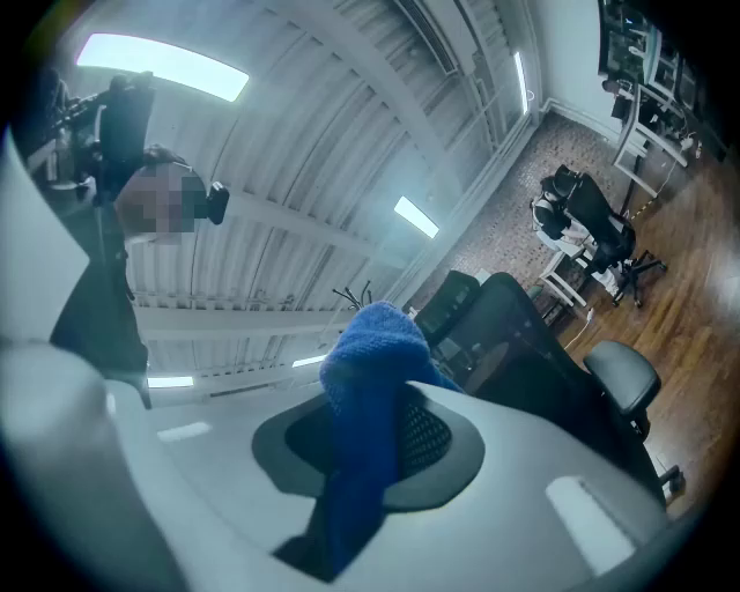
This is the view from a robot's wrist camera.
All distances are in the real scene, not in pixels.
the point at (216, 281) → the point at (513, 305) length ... 8 ft
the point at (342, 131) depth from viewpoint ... 4 ft
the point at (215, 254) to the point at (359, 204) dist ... 6 ft
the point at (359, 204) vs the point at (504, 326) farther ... the point at (359, 204)
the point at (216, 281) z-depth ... 5 ft
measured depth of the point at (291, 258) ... 7 ft
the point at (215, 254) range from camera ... 5 ft
